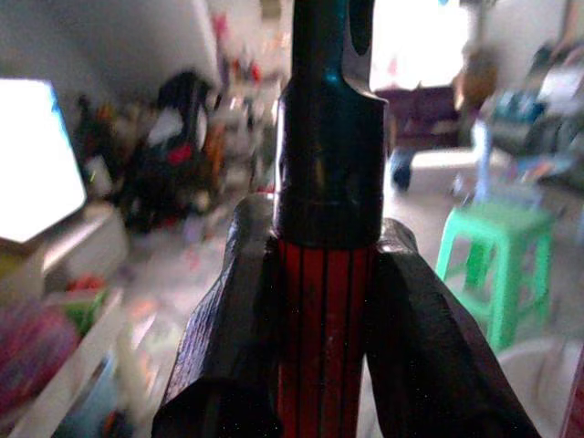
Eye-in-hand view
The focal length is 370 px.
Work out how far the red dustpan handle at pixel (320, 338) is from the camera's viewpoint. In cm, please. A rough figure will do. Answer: Approx. 8 cm
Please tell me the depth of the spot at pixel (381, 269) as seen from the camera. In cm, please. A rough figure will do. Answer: Approx. 8 cm
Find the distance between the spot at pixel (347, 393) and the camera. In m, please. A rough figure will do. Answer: Approx. 0.09 m
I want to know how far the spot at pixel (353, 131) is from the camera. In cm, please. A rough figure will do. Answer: Approx. 7 cm
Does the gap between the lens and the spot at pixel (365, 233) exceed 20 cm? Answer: No
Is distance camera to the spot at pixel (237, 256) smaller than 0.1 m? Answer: Yes
